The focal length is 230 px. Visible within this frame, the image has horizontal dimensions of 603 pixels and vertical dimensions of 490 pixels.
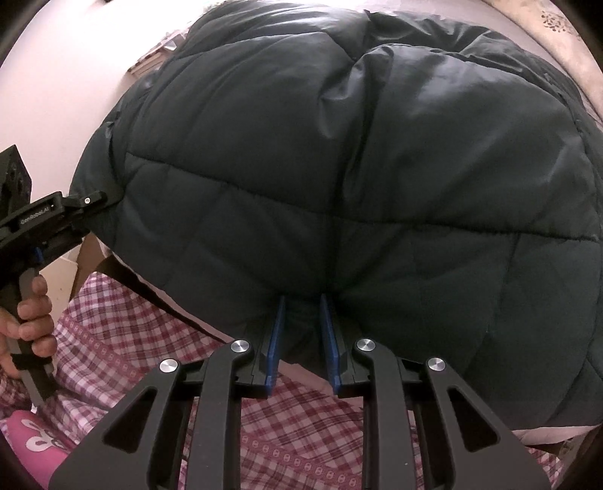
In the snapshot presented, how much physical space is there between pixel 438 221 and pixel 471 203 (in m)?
0.017

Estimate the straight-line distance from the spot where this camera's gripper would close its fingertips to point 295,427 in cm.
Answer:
14.5

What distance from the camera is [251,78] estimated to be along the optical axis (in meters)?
0.092

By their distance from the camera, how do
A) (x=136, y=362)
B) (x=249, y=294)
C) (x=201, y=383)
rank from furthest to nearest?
(x=136, y=362) > (x=249, y=294) > (x=201, y=383)

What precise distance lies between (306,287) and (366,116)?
8.1 cm

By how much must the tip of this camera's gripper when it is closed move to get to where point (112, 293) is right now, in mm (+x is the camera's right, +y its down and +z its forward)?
(-256, 29, 108)

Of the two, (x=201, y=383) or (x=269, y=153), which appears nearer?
(x=201, y=383)

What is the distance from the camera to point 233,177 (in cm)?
10.1

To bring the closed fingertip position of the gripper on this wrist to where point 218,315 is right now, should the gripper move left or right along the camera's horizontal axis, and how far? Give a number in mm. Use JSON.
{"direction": "left", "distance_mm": 44}

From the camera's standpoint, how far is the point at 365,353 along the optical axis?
0.229 ft

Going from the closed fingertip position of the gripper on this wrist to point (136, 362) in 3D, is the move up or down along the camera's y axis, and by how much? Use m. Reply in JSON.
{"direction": "down", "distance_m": 0.097}

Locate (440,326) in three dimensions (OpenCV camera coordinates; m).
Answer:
(0.062, 0.036, 0.084)

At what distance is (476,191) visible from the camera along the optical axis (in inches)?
2.89

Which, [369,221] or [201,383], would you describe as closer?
[201,383]

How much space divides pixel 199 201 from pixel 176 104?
6.4 cm

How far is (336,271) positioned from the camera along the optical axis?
102mm

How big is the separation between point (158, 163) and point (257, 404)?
22.3 cm

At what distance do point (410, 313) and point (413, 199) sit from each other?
4.9 cm

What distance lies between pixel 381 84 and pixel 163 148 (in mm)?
120

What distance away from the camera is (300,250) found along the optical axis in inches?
4.00

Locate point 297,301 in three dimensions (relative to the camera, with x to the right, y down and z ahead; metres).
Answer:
(-0.001, 0.027, 0.108)

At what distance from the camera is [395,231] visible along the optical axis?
0.298 feet

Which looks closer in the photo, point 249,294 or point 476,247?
point 476,247

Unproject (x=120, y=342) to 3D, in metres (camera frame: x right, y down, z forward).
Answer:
(-0.212, 0.115, 0.198)

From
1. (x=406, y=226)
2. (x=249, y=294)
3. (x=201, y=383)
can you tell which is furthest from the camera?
(x=249, y=294)

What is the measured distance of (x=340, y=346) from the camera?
0.076 m

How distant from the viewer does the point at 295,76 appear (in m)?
0.088
